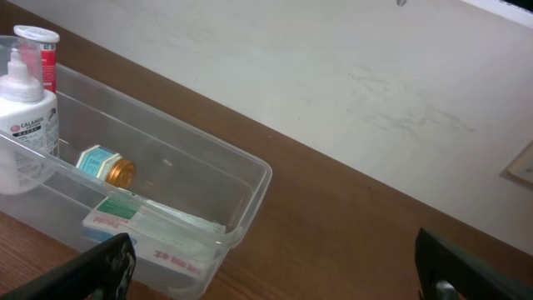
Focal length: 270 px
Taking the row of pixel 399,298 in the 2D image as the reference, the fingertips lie above it.
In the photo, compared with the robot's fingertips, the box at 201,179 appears higher.
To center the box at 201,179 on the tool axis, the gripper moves 7.5cm left and 9.3cm down.
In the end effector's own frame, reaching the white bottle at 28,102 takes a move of 20.5cm left, 1.1cm up and 15.4cm forward.
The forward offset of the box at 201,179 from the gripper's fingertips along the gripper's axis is 20.2cm.
